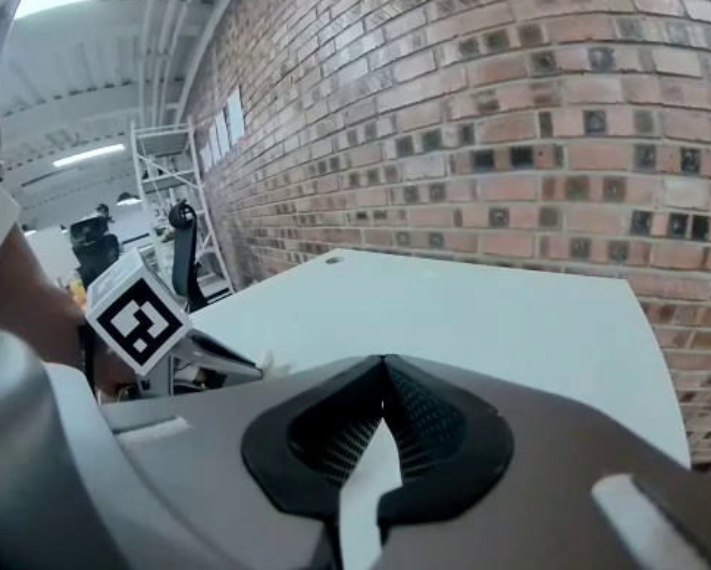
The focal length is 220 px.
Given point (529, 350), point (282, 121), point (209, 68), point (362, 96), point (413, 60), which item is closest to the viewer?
point (529, 350)

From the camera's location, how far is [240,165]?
1.142m

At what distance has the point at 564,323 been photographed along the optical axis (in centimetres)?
23.4

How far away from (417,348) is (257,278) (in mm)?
1584

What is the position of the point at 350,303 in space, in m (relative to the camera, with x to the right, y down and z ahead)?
(-0.010, 0.036, 0.430)

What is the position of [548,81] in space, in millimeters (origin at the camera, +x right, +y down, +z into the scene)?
(335, -347, 196)

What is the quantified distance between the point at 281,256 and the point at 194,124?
201.6 cm

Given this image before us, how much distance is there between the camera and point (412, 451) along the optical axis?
9.0cm

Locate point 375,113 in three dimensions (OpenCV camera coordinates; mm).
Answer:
(41, -438, 463)

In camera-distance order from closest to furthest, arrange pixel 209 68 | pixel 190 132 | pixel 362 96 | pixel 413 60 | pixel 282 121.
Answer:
pixel 413 60 → pixel 362 96 → pixel 282 121 → pixel 209 68 → pixel 190 132

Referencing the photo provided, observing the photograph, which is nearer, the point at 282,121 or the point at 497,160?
the point at 497,160

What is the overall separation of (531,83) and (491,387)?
0.495 m

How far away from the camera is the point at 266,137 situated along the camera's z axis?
841 millimetres

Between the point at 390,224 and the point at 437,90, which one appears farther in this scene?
the point at 390,224

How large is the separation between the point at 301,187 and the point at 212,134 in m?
1.332

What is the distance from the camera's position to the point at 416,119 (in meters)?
0.405

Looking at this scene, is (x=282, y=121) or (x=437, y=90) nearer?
(x=437, y=90)

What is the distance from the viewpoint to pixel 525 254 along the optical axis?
15.06 inches

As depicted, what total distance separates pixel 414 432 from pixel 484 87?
52.9cm

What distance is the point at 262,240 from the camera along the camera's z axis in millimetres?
1286

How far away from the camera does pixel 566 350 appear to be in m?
0.200

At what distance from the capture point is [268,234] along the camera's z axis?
47.03 inches

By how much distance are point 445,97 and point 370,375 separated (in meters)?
0.523
